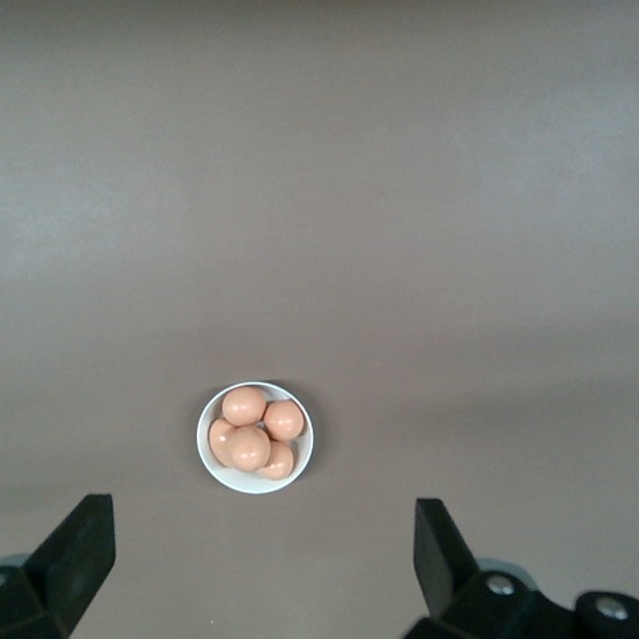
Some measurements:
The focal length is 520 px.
Question: how far ahead of the gripper tips is the bowl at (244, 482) along its axis
Report lengths in m. Number only.
Answer: 0.358

Question: By how much, and which way, is the egg at (244, 405) off to the side of the gripper? Report lengths in m. Number only. Use signs: + is left.
Answer: 0.044

Question: Would moving the gripper 0.18 m in its pointing direction leave it still before the egg at (244, 405)? Yes or no?
Answer: yes

Question: To grab the bowl, do I steer left or right?
Answer: left

